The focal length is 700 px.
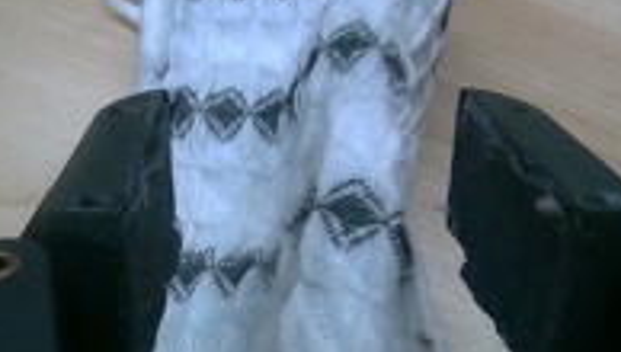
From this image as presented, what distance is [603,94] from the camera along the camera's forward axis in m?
0.170

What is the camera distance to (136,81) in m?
0.178

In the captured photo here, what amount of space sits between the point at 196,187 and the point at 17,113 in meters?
0.065

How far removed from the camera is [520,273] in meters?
0.083

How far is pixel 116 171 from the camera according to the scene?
76 mm

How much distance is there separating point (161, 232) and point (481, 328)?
0.293ft

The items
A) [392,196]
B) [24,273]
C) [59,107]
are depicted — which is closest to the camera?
[24,273]

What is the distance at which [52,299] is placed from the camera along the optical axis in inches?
2.44

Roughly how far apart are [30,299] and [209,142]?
0.082m

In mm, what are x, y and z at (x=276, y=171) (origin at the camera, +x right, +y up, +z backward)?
(-7, 1, -140)

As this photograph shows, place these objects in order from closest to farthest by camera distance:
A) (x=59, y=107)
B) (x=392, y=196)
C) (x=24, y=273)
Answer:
(x=24, y=273)
(x=392, y=196)
(x=59, y=107)

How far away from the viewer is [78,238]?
0.223ft

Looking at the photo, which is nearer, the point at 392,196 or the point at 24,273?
the point at 24,273

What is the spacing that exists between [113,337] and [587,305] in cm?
4.9

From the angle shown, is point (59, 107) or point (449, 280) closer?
point (449, 280)

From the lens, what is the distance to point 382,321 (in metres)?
0.081

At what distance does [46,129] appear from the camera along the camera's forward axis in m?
0.174

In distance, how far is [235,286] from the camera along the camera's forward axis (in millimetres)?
136

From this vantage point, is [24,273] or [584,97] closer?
[24,273]

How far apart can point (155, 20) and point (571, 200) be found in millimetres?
127

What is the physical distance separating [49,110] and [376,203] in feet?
0.390

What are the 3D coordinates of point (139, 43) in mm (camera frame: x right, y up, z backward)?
(-46, 36, -182)

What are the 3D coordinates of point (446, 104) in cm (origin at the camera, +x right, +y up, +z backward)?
(3.3, 1.8, -17.1)
